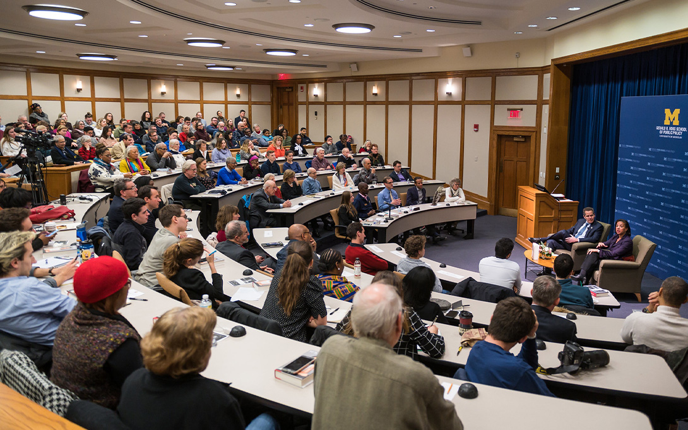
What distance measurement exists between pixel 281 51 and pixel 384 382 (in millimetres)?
12721

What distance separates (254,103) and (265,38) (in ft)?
28.0

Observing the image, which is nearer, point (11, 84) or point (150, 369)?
point (150, 369)

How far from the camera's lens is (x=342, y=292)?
418cm

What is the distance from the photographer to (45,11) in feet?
25.0

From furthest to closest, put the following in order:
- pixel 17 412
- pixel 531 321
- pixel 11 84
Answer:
pixel 11 84 → pixel 531 321 → pixel 17 412

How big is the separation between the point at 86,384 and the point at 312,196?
785cm

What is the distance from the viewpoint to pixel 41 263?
450 centimetres

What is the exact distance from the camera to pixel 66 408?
2018mm

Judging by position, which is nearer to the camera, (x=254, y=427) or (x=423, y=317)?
(x=254, y=427)

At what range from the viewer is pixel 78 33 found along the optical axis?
1029cm

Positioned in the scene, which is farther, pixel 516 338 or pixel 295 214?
pixel 295 214

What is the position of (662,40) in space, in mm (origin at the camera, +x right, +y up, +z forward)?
(4298, 2351, 7066)

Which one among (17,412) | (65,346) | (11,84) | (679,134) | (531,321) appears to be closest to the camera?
(17,412)

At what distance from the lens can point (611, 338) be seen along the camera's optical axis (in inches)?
148

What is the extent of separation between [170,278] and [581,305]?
3502 millimetres

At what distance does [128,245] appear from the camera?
5059 mm

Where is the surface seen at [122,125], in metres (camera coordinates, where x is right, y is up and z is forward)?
(-5.73, 2.31, 13.57)

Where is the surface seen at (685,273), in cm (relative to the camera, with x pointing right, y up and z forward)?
(466, -79, 714)

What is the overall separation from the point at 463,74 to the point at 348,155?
356cm

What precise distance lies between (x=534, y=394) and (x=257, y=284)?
8.68ft

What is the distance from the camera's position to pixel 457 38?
37.7ft

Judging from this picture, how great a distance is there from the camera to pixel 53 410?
2016 mm
